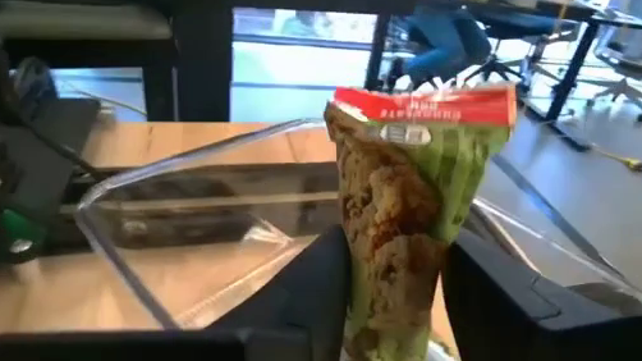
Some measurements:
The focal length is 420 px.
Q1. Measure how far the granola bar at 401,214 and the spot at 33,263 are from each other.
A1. 27.3 centimeters.

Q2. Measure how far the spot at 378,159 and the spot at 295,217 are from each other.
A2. 25.3 centimeters.

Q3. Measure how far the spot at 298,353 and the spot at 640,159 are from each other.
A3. 336.7 centimeters.

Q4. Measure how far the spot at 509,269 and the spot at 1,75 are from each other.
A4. 30.6 centimeters.

